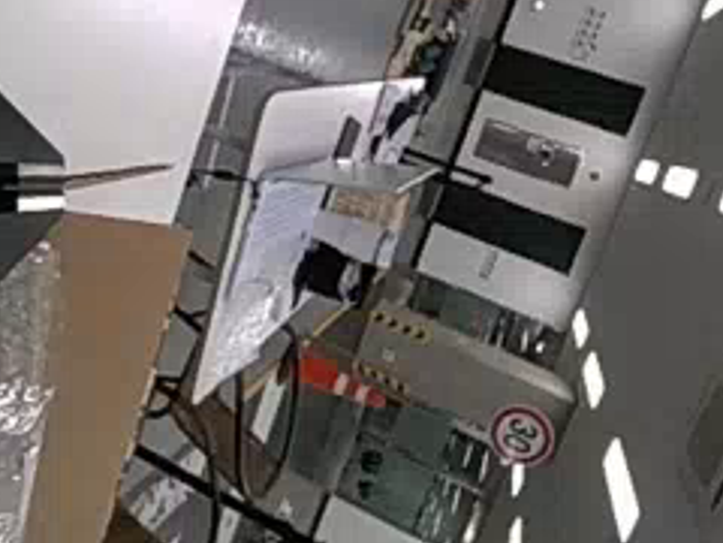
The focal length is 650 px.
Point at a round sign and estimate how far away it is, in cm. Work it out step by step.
Pixel: (522, 435)
Edge pixels: (492, 435), (552, 435)
Span in pixels = 552 - 492 = 60 px
Real span ≈ 41.9 cm
Depth = focal length * real span / span in pixels = 650 * 41.9 / 60 = 453.9 cm
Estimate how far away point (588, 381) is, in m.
7.40
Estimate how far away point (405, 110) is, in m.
1.81
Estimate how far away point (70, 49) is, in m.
0.42
